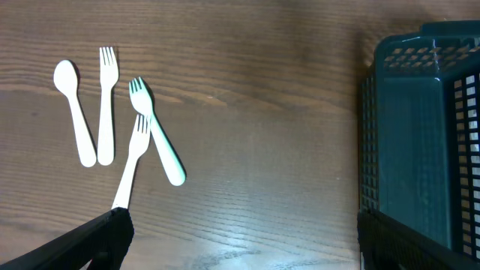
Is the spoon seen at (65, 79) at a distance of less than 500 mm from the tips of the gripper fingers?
yes
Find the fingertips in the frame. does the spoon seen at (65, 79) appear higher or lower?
higher
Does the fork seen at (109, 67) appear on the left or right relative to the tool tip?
left
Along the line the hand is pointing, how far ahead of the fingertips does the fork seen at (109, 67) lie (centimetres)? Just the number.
28.1
